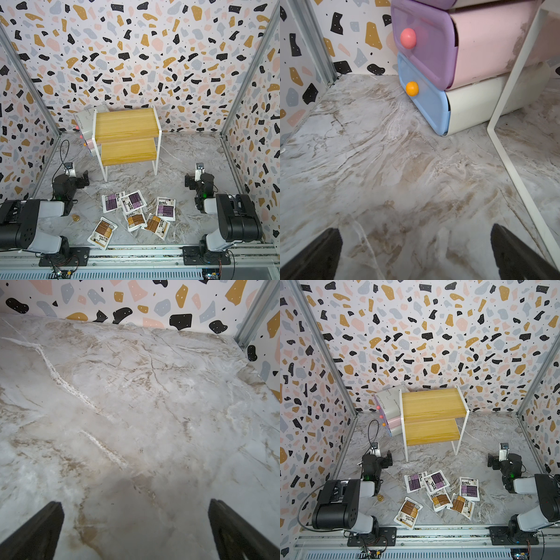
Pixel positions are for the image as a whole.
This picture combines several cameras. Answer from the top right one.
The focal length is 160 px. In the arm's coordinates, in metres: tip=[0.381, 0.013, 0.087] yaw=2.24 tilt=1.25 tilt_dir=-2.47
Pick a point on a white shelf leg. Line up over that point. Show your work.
White shelf leg: pixel (504, 97)
Where the gripper would land: (417, 263)
Offset right in the image ≈ 0.128 m
Offset up in the image ≈ 0.173 m
Image right, in the arm's axes = (cos(yaw), sin(yaw)) = (cos(2.24), sin(2.24)) = (-0.620, 0.784)
Image up, in the arm's axes = (-sin(yaw), cos(yaw)) = (-0.784, -0.620)
Move = offset right × image right + offset up × image up = 0.128 × (-0.620, 0.784) + 0.173 × (-0.784, -0.620) = (-0.215, -0.007) m
Goal = tip + move = (0.381, 0.013) + (-0.215, -0.007) = (0.166, 0.006) m
Distance to move = √((-0.215)² + (-0.007)²) = 0.215 m
Already lined up (within 0.02 m)? 0.215 ≥ 0.02, so no
